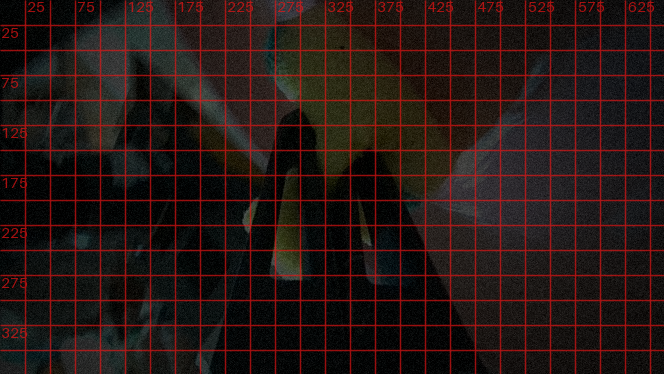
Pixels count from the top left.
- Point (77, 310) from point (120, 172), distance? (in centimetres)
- Roughly 86.4 cm.
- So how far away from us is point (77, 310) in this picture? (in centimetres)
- Roughly 114.7 cm.
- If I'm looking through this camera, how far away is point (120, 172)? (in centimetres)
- Roughly 44.0 cm.
